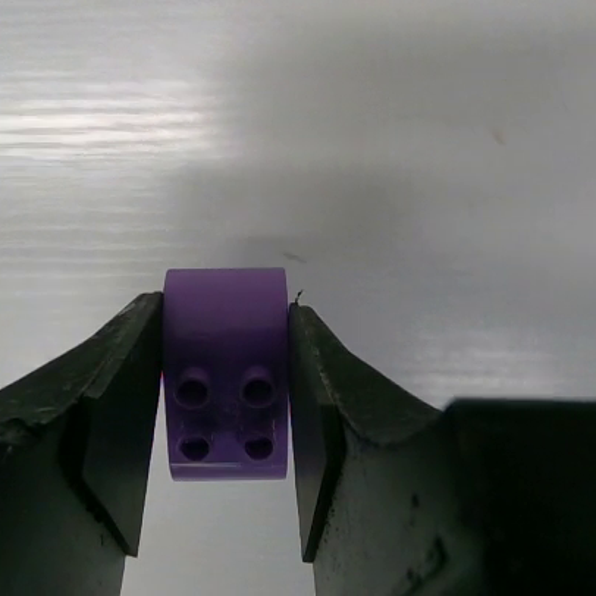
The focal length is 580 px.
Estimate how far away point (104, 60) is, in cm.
18.5
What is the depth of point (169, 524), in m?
0.22
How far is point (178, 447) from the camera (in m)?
0.14
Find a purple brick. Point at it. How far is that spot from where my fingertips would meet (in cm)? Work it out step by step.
Where the fingertips would meet: at (224, 313), depth ≈ 14.9 cm
Purple brick: at (223, 313), depth ≈ 13.7 cm
Forward = object depth − fingertip depth = 13.7 − 14.9 = -1.2 cm
Right of the fingertips ≈ 0.0 cm
Down from the fingertips ≈ -0.1 cm
Straight-line distance = √(forward² + right² + down²) = √((-1.2)² + 0.0² + (-0.1)²) = 1.2 cm
